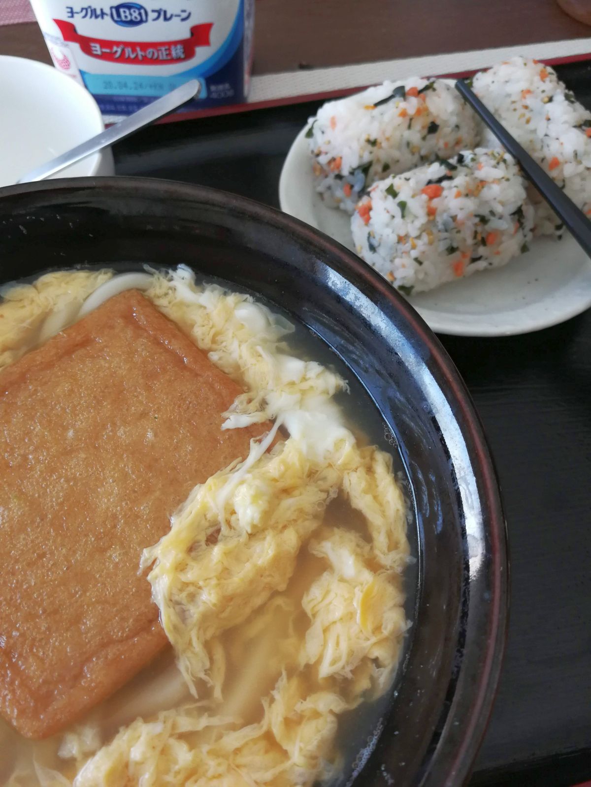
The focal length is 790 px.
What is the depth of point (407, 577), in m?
0.286
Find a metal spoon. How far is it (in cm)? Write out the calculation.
Location: (117, 130)
Opposite edges: (16, 182), (199, 84)
Apparent size = √((199 − 16)² + (182 − 84)²) = 208 px
Physical size ≈ 9.5 cm
Depth = focal length × physical size ÷ apparent size = 790 × 9.5 ÷ 208 = 36.1 cm
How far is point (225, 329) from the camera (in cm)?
32.5
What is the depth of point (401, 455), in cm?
30.4
